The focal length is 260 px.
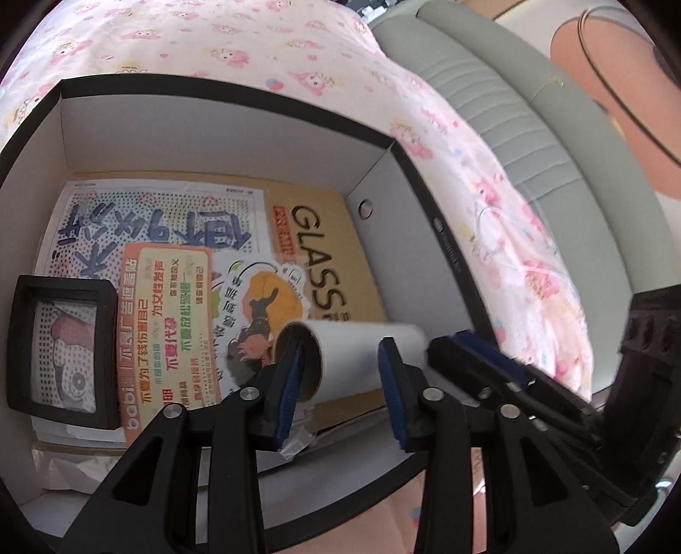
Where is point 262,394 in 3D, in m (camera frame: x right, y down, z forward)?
(-0.025, 0.038, 0.077)

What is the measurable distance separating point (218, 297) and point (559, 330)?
54.8cm

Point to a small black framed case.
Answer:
(64, 349)

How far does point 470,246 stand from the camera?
32.8 centimetres

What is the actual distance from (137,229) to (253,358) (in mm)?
109

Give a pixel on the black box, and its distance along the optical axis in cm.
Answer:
(430,200), 20.1 cm

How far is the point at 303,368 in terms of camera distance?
0.362ft

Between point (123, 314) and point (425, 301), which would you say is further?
point (425, 301)

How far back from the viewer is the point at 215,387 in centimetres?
11.3

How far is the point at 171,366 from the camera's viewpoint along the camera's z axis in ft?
0.35

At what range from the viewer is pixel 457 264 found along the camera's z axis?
0.601ft

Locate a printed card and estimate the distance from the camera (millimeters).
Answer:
(170,323), 115 millimeters

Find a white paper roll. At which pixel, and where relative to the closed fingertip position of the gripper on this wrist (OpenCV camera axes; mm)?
(353, 362), offset (7, 4, -16)

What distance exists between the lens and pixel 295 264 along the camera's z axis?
0.17 m

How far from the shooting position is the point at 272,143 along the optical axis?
0.19 metres

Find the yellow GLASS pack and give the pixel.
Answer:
[327,252]

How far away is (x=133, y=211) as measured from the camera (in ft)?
0.42

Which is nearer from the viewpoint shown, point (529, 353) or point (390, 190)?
point (390, 190)

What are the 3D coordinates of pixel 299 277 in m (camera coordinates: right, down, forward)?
(-0.026, 0.000, 0.171)

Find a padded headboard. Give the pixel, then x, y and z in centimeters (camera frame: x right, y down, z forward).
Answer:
[510,106], at (45.7, -45.2, 46.8)

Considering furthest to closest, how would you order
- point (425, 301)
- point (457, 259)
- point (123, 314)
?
point (425, 301)
point (457, 259)
point (123, 314)

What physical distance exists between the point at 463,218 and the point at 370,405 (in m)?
0.30

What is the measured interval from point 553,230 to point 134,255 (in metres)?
0.66
